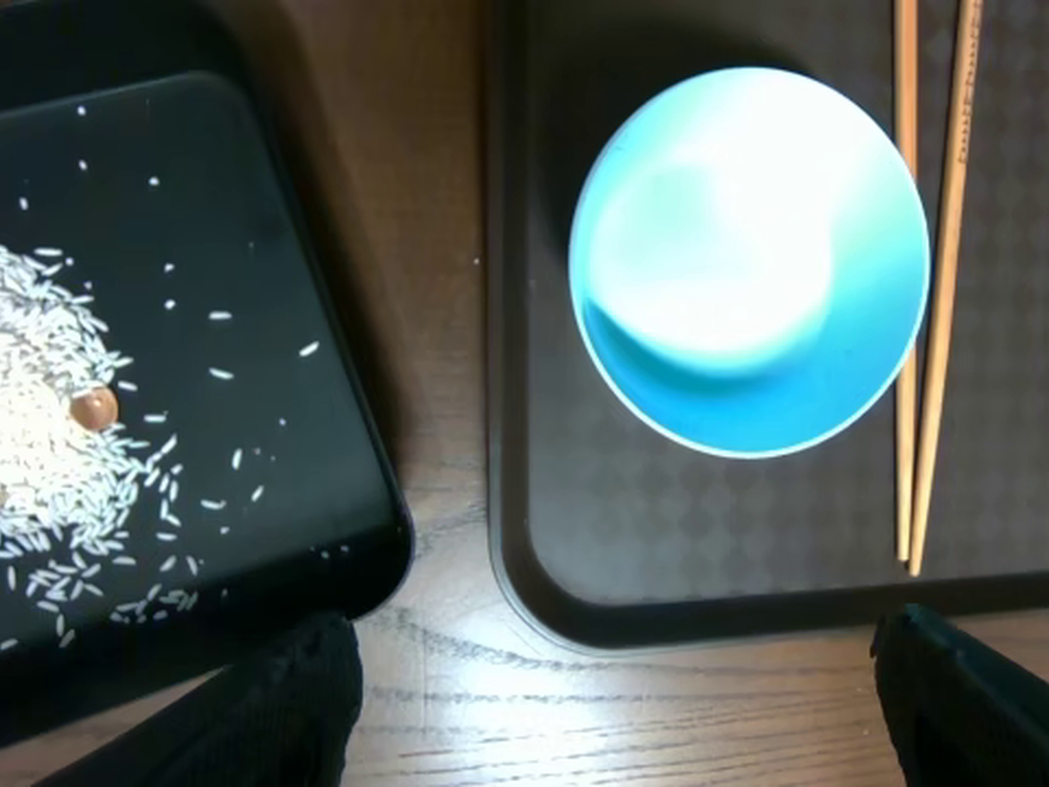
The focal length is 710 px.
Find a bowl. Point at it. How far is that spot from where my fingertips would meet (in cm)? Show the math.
Where the fingertips would meet: pixel (605, 646), depth ≈ 9.5 cm
Bowl: pixel (750, 230), depth ≈ 26.4 cm
Forward = object depth − fingertip depth = 26.4 − 9.5 = 16.9 cm
Right of the fingertips ≈ 5.2 cm
Down from the fingertips ≈ -9.5 cm
Total distance = √(forward² + right² + down²) = √(16.9² + 5.2² + (-9.5)²) = 20.1 cm
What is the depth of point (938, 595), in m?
0.301
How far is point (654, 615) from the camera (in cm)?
27.5
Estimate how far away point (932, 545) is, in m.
0.300
